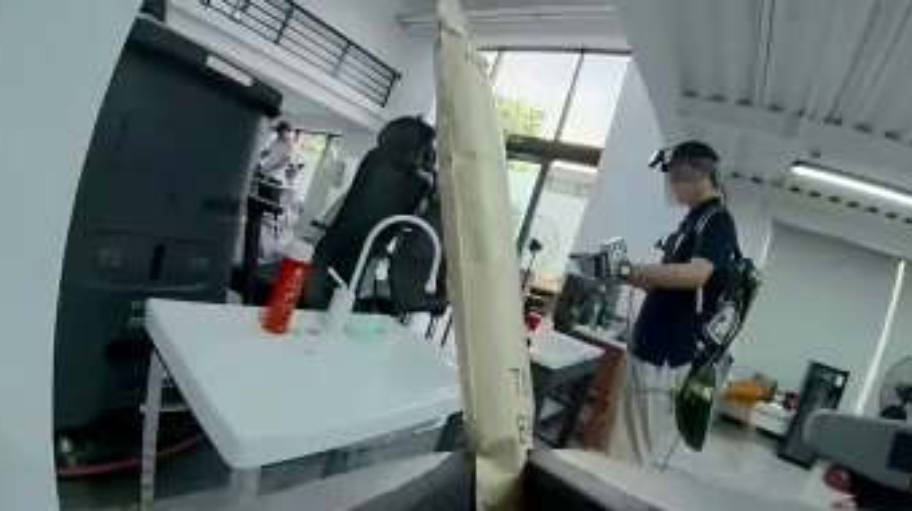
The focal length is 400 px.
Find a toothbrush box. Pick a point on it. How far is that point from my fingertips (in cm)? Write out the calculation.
Where the fingertips would meet: pixel (525, 444), depth ≈ 11.0 cm
Toothbrush box: pixel (480, 297), depth ≈ 10.5 cm
Forward = object depth - fingertip depth = 10.5 - 11.0 = -0.5 cm
Right of the fingertips ≈ -1.2 cm
Down from the fingertips ≈ -4.3 cm
Straight-line distance = sqrt(forward^2 + right^2 + down^2) = sqrt((-0.5)^2 + (-1.2)^2 + (-4.3)^2) = 4.5 cm
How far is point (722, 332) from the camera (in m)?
1.424
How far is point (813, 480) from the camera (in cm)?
302.5
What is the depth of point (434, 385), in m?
0.858
